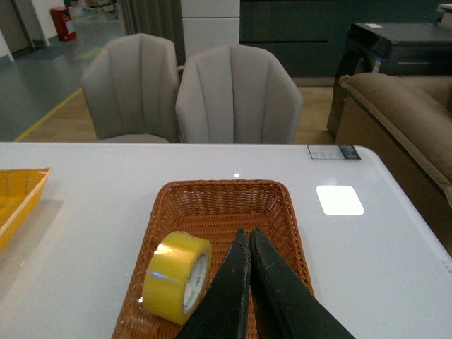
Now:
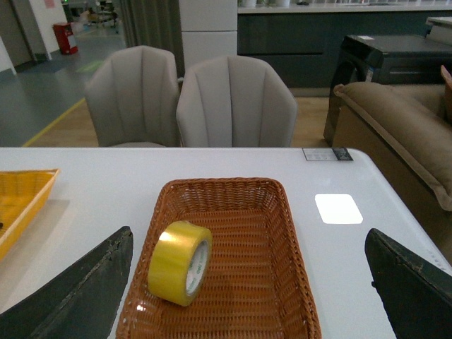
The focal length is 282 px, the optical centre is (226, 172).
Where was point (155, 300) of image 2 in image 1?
[151, 316]
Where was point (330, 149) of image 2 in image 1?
[337, 146]
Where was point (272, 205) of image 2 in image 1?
[276, 209]
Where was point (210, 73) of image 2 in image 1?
[211, 63]
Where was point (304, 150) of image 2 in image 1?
[309, 147]
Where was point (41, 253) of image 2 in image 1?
[32, 259]
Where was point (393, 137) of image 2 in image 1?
[400, 132]
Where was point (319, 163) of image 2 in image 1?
[325, 161]
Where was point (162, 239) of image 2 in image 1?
[158, 252]
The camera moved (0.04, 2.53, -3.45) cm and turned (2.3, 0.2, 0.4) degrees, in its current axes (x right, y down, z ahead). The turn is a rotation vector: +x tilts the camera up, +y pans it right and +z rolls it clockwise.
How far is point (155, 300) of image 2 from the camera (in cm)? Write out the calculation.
In image 1: (151, 316)
Lens distortion: small
Corrected for the turn = (151, 316) rotated by (-2.3, -0.2, -0.4) degrees = (149, 331)
Parallax in y = 331 - 300 = 31 px
Pixels from centre = 331 - 172 = 159 px
Depth = (focal length * move down - pixels from centre * move ahead) / parallax = (282 * 2.53 - 159 * (-3.45)) / 31 = (713.46 - (-548.55)) / 31 = 1262.01 / 31 = 40.7 cm
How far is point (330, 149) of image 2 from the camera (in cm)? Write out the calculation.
In image 1: (337, 146)
Lens distortion: small
Corrected for the turn = (337, 146) rotated by (-2.3, -0.2, -0.4) degrees = (335, 157)
Parallax in y = 157 - 149 = 8 px, too small to triangulate
Estimated depth: about 82.9 cm
